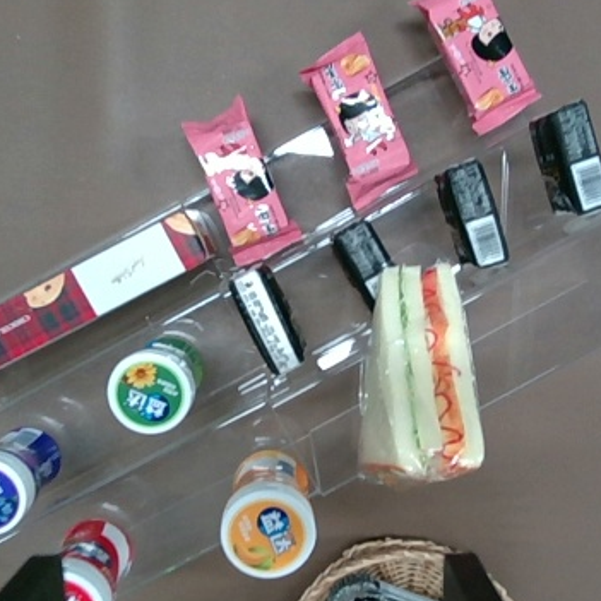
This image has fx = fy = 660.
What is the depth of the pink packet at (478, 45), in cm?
49.8
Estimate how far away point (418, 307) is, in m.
0.42
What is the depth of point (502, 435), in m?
0.61
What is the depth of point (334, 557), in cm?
62.5
